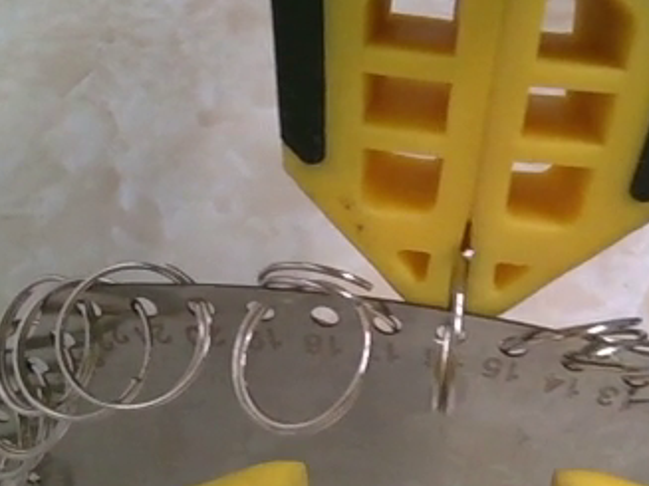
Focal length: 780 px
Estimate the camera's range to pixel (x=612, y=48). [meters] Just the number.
0.087
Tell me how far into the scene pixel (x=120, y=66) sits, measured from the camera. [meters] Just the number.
0.378
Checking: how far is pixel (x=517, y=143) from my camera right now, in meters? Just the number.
0.094
